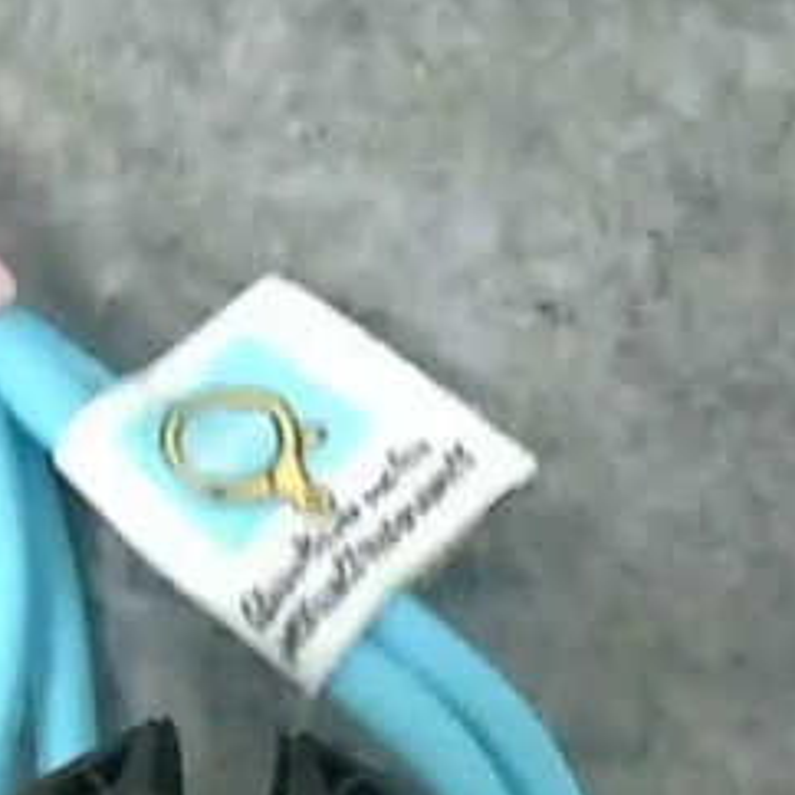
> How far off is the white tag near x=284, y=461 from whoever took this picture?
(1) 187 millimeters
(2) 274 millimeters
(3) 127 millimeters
(3)
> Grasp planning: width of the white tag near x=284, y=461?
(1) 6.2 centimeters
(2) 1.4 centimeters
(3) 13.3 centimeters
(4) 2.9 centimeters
(4)
